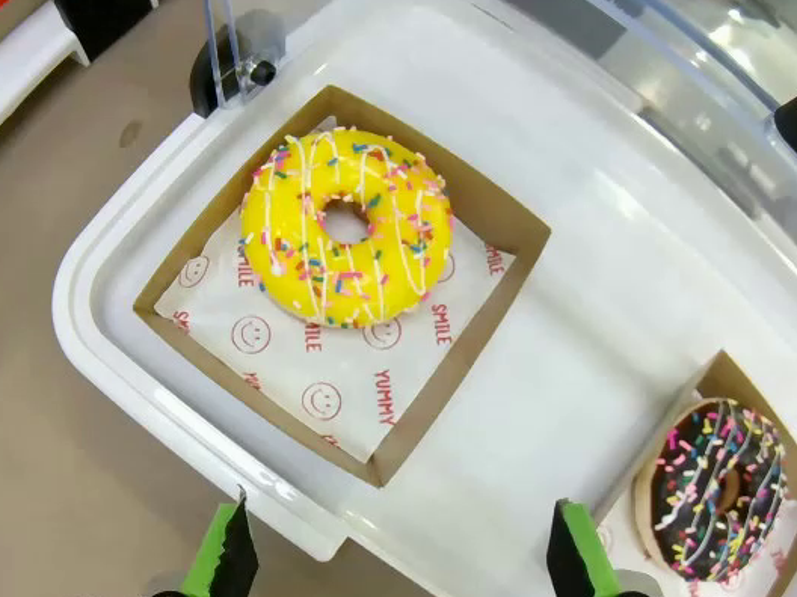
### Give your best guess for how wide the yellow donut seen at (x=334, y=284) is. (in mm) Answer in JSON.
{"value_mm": 90}

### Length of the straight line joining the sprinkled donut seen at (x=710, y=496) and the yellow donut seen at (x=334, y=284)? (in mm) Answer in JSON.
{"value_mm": 198}

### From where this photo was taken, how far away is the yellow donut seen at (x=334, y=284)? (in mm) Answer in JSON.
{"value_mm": 220}

